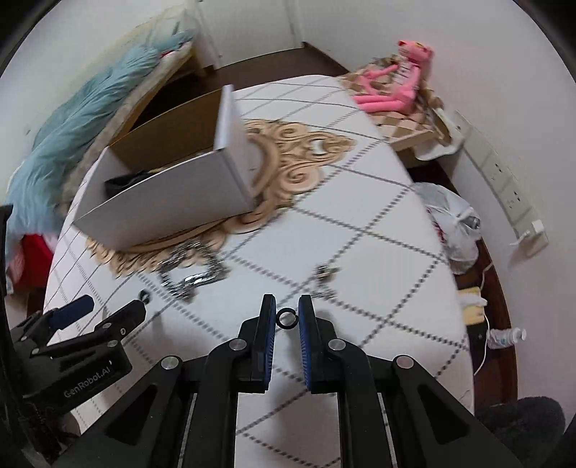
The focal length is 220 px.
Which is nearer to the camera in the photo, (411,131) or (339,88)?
(339,88)

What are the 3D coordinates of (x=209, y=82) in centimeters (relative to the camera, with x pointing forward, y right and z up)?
(149.2, -68.3, 143.3)

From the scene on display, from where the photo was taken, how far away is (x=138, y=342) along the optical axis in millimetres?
150

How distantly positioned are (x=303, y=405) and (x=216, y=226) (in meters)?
0.155

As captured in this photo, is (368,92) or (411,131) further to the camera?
(368,92)

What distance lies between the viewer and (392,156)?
0.616 ft

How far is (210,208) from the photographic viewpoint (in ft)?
0.562

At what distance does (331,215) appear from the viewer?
17.0 centimetres

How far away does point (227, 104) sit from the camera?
0.501 ft

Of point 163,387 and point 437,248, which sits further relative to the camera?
point 437,248

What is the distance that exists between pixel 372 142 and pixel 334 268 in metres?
0.143

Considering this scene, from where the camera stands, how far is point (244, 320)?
14.6 centimetres

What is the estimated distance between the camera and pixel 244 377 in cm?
6.7

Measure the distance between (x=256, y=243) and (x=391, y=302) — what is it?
108mm

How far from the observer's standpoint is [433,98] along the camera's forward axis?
458 mm

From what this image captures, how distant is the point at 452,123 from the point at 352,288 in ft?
2.136

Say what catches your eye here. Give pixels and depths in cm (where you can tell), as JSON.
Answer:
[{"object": "box", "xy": [173, 202], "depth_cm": 15.5}, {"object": "pink plush toy", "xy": [392, 83]}, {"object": "white plastic bag", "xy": [454, 223], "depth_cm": 40.8}]

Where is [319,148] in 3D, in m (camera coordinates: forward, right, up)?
(0.206, 0.033, 0.096)
